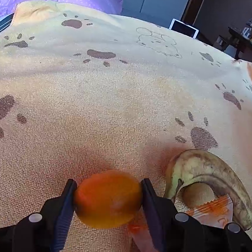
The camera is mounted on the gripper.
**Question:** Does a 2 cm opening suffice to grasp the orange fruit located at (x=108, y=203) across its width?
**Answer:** No

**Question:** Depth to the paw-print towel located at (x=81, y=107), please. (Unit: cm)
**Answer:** 18.2

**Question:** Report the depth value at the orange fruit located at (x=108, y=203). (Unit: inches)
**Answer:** 3.9

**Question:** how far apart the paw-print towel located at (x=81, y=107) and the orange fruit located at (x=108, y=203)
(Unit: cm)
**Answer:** 11.2

